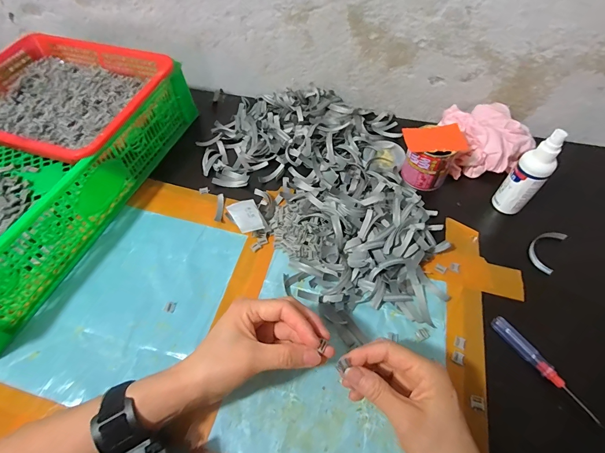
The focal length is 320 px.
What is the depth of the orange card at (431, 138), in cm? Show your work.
Opposite edges: (404, 140), (465, 137)
Physical size across the view ≈ 8.7 cm
Apparent size = √((465 - 404)² + (140 - 137)²) = 61 px
Distance = focal length · physical size / apparent size = 320 · 8.7 / 61 = 45.6 cm
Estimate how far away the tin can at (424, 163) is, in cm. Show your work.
Opposite edges: (428, 125), (428, 191)
Physical size across the view ≈ 9.7 cm
Apparent size = 191 - 125 = 66 px
Distance = focal length · physical size / apparent size = 320 · 9.7 / 66 = 47.0 cm
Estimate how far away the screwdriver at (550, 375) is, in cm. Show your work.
Opposite edges: (492, 321), (602, 426)
Physical size across the view ≈ 16.1 cm
Apparent size = √((602 - 492)² + (426 - 321)²) = 152 px
Distance = focal length · physical size / apparent size = 320 · 16.1 / 152 = 33.9 cm
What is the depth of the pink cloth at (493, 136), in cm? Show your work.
Opposite edges: (438, 124), (524, 125)
Physical size across the view ≈ 13.5 cm
Apparent size = √((524 - 438)² + (125 - 124)²) = 86 px
Distance = focal length · physical size / apparent size = 320 · 13.5 / 86 = 50.2 cm
